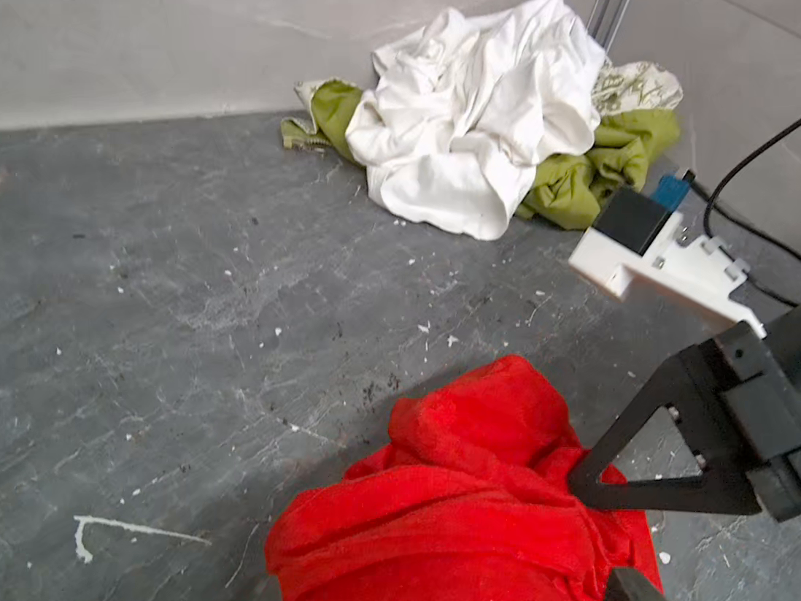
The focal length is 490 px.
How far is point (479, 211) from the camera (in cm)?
48.3
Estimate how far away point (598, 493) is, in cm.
22.8
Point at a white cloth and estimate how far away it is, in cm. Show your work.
Pixel: (477, 103)
Endpoints: (378, 202), (572, 11)
Apparent span = sqrt((572 - 378)**2 + (202 - 11)**2) = 272 px
True span ~ 27.9 cm
Depth = focal length * true span / apparent span = 490 * 27.9 / 272 = 50.3 cm
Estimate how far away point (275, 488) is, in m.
0.291
